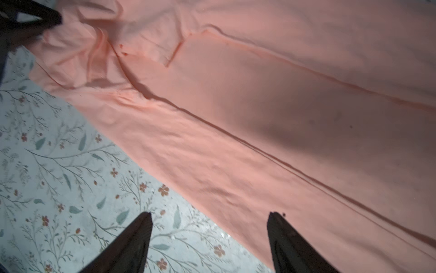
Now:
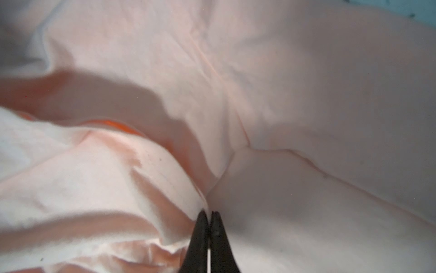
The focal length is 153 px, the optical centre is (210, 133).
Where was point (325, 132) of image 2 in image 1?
[251, 96]
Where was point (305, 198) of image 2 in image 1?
[245, 132]
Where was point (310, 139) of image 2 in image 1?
[244, 101]
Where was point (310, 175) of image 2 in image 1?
[246, 119]
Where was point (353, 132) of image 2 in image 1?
[265, 94]
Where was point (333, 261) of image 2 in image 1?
[263, 164]
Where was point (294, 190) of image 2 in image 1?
[238, 128]
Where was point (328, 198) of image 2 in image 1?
[256, 130]
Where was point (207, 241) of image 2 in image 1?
on the gripper
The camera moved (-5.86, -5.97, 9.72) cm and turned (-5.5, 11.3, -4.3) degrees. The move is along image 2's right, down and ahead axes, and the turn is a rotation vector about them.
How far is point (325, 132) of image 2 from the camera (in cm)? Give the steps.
Match in image 1: (251, 96)
Lens distortion: small
Without the rotation = (251, 96) rotated by (5.5, -11.3, 4.3) degrees = (224, 84)
Parallax in x = 224 - 325 = -101 px
Pixels from centre = 224 - 210 = 14 px
Depth = (focal length * move right - pixels from centre * move ahead) / parallax = (153 * (-5.86) - 14 * 9.72) / (-101) = (-896.58 - 136.08) / (-101) = -1032.66 / (-101) = 10.2 cm
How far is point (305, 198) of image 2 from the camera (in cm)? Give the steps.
Match in image 1: (245, 132)
Lens distortion: small
Without the rotation = (245, 132) rotated by (5.5, -11.3, 4.3) degrees = (215, 119)
Parallax in x = 215 - 305 = -90 px
Pixels from centre = 215 - 210 = 5 px
Depth = (focal length * move right - pixels from centre * move ahead) / parallax = (153 * (-5.86) - 5 * 9.72) / (-90) = (-896.58 - 48.6) / (-90) = -945.18 / (-90) = 10.5 cm
